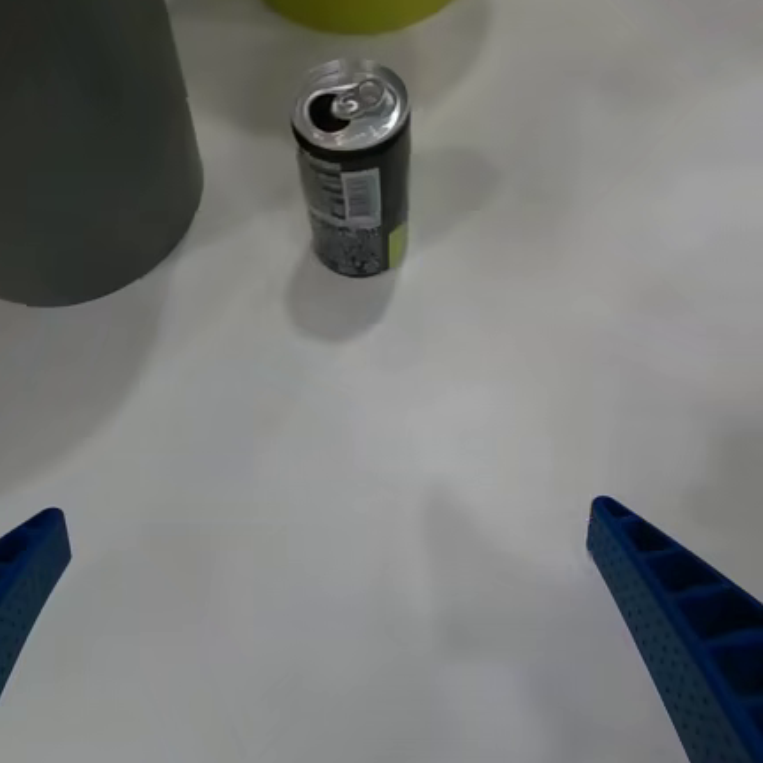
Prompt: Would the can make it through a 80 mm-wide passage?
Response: yes

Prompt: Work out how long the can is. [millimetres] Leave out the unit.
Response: 109

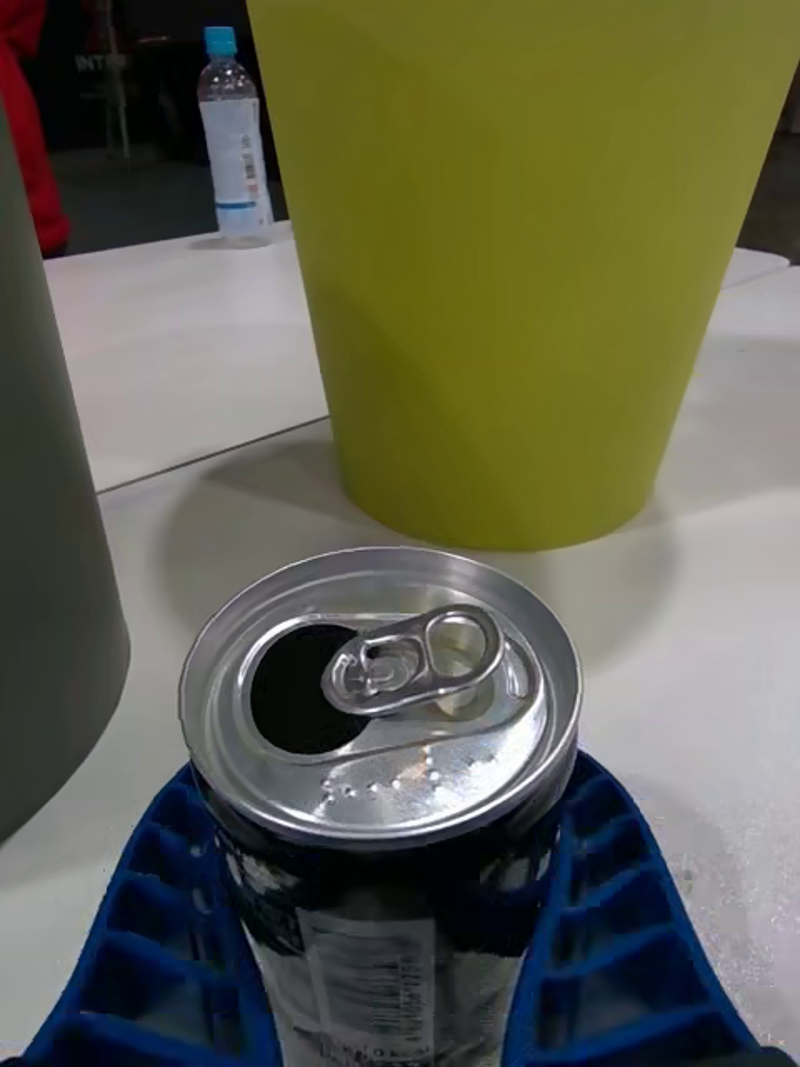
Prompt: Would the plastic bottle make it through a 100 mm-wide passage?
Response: yes

